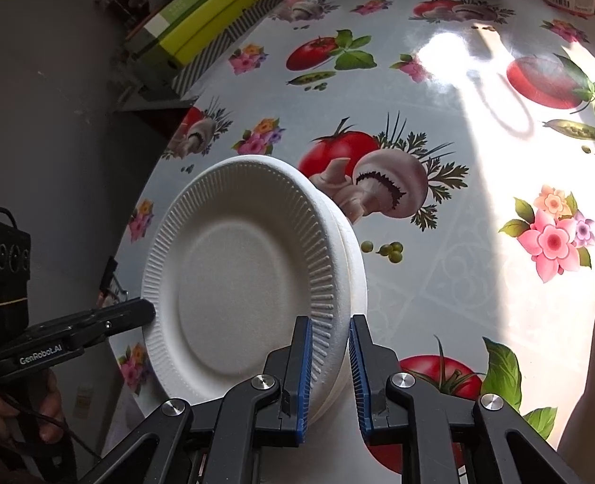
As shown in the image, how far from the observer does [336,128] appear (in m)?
0.22

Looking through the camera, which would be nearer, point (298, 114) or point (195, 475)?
point (195, 475)

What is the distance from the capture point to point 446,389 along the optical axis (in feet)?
0.38

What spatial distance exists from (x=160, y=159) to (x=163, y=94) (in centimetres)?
24.4

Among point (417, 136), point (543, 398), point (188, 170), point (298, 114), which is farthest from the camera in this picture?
point (188, 170)

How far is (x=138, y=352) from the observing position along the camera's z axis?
0.24 metres

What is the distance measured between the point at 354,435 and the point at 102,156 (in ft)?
3.71

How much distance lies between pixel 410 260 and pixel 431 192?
0.04 metres

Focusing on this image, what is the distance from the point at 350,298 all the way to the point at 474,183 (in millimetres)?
104

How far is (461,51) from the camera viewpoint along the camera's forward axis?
0.19m

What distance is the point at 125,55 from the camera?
70.5 centimetres

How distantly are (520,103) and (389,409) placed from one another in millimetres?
213

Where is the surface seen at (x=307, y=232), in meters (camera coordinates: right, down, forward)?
(0.005, -0.005, 0.142)

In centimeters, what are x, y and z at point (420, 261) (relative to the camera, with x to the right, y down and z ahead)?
(6.6, 1.1, 14.8)

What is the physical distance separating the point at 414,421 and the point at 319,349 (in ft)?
0.20

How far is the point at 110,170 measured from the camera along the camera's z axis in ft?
2.98

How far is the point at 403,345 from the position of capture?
0.445 feet

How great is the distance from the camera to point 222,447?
0.177ft

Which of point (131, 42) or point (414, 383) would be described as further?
point (131, 42)

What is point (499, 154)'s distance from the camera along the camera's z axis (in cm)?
14.3

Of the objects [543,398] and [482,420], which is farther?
[543,398]

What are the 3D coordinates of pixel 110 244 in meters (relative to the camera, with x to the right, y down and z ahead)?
(-0.752, 0.006, 0.992)

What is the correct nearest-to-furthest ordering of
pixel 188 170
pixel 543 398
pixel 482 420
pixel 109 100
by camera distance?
1. pixel 482 420
2. pixel 543 398
3. pixel 188 170
4. pixel 109 100
